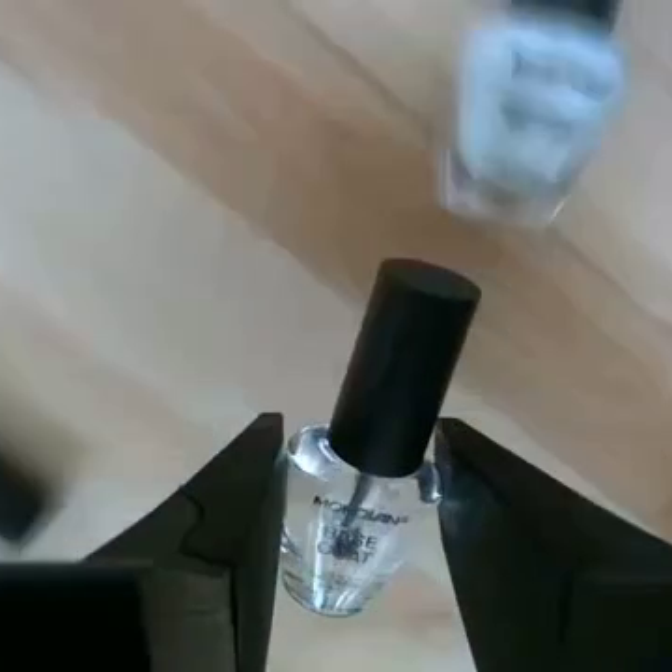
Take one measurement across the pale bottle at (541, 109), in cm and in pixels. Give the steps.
Physical span ≈ 2.8 cm
Endpoints: (455, 94), (609, 121)
Apparent span = sqrt((609 - 455)^2 + (121 - 94)^2) = 156 px
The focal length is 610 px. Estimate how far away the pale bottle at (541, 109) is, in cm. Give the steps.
Distance = focal length * physical span / apparent span = 610 * 2.8 / 156 = 10.9 cm
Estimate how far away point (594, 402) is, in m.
0.128
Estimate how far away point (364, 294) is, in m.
0.123
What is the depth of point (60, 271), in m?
0.127
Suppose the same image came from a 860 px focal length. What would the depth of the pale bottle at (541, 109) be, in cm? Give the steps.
Distance = focal length * physical span / apparent span = 860 * 2.8 / 156 = 15.4 cm
